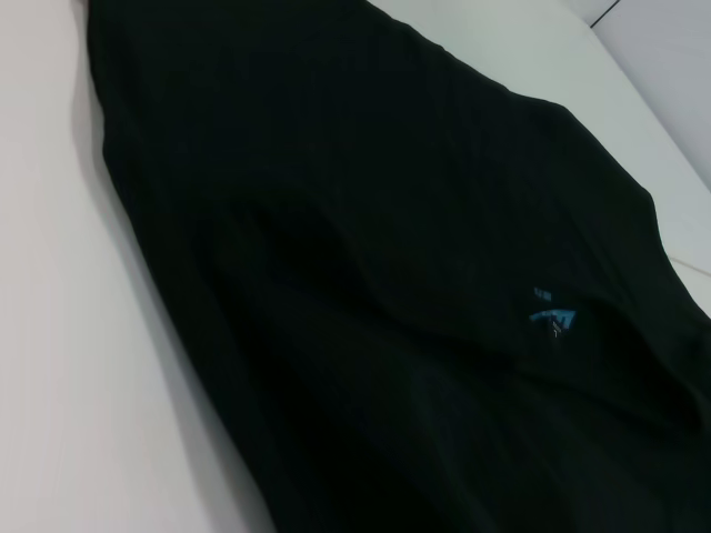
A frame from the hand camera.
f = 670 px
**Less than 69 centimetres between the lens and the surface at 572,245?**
yep

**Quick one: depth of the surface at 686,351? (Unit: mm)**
483 millimetres

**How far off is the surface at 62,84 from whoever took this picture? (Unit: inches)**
9.9 inches

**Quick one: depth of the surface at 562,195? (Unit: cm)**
51.9 centimetres

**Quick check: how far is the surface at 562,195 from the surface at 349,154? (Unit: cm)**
22.8 centimetres

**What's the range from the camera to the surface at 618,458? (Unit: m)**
0.338 metres

